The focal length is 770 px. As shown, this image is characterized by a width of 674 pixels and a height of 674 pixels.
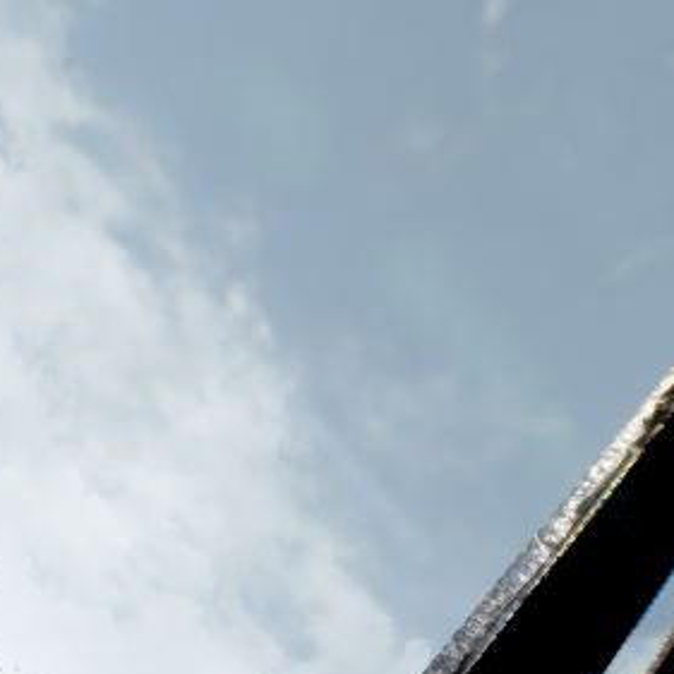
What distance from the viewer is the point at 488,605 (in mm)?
4374

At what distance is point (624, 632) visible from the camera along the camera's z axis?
17.5 ft

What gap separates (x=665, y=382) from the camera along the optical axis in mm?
5822

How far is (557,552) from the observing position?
4593 millimetres

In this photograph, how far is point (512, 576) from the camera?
4526 millimetres

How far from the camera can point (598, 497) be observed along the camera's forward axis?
16.2 ft

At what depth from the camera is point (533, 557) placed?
4.62 m
